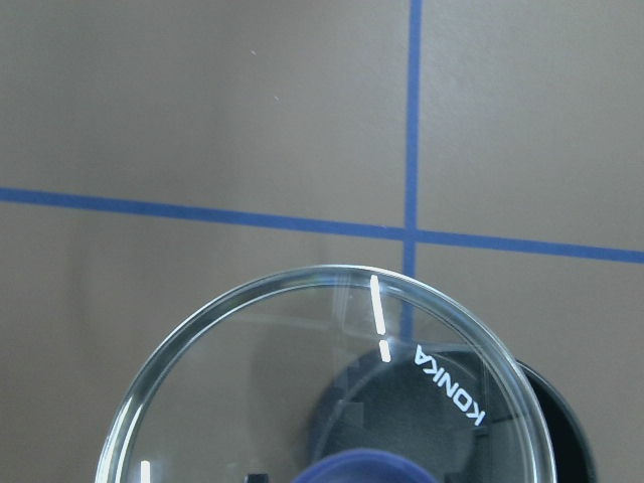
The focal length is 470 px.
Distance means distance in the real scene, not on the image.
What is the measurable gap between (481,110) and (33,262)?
365 millimetres

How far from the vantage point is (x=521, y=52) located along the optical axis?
1.301 feet

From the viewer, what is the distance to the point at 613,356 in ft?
1.234

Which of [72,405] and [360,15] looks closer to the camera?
[72,405]

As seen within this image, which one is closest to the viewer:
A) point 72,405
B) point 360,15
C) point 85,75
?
point 72,405

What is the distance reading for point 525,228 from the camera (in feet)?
1.245

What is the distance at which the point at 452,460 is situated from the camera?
0.227 m

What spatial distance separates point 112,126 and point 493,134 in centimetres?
30.1

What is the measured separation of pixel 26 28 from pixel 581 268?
1.554ft

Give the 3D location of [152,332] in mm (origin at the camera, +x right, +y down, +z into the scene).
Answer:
(-123, 65, 339)

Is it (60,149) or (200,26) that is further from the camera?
(200,26)

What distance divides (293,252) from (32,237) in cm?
18.8

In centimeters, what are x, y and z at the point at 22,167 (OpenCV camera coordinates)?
(-21.9, -5.6, 34.1)

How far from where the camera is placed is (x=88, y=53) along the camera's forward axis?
35.5 centimetres

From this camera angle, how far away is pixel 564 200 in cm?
38.6

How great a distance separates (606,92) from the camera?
401 millimetres

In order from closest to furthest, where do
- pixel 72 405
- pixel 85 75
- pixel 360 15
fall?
pixel 72 405 → pixel 85 75 → pixel 360 15

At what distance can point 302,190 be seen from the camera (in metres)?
0.363

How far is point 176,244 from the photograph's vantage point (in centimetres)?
34.8

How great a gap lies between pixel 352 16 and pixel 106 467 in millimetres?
357

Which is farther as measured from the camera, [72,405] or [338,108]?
[338,108]

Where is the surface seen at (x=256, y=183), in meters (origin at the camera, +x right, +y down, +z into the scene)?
(-0.051, -0.046, 0.359)

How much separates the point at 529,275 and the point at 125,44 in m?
0.366
